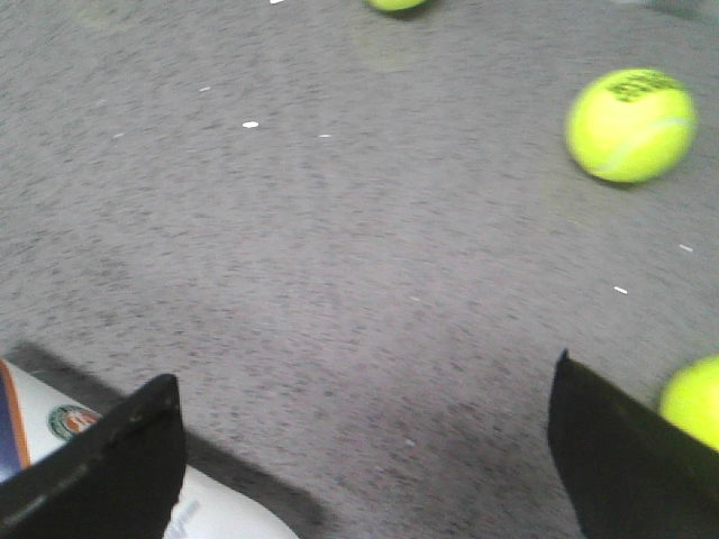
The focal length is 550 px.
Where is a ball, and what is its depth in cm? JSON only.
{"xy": [630, 128], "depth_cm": 31.3}
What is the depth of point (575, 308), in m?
0.328
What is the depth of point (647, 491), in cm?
8.1
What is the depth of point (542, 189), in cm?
36.2
